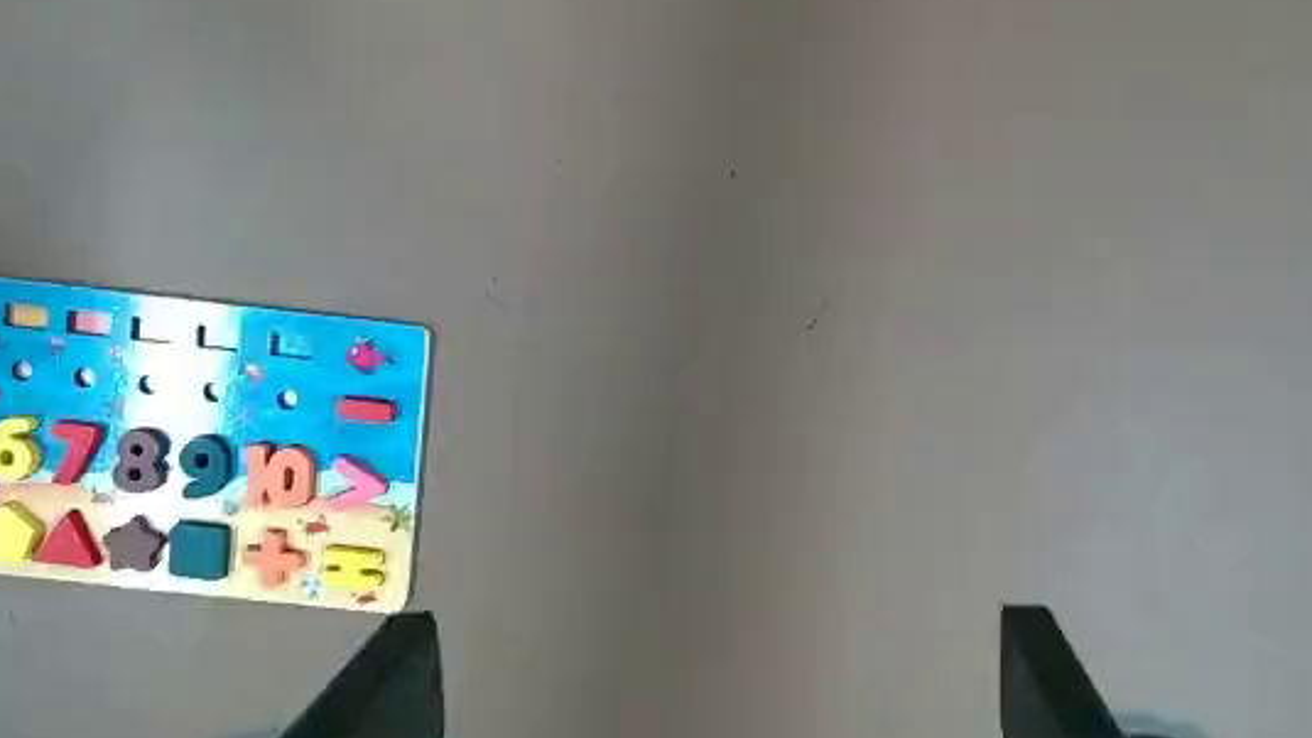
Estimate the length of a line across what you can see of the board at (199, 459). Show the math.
Real size: about 17.8 cm
Opposite edges: (186, 591), (215, 303)
Apparent size = sqrt((215 - 186)^2 + (591 - 303)^2) = 289 px
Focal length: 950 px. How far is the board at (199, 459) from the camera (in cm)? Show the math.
Depth = focal length * real size / apparent size = 950 * 17.8 / 289 = 58.5 cm
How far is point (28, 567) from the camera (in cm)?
57.1
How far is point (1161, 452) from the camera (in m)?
0.586
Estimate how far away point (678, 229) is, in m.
0.571
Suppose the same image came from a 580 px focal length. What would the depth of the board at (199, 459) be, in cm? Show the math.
Depth = focal length * real size / apparent size = 580 * 17.8 / 289 = 35.7 cm
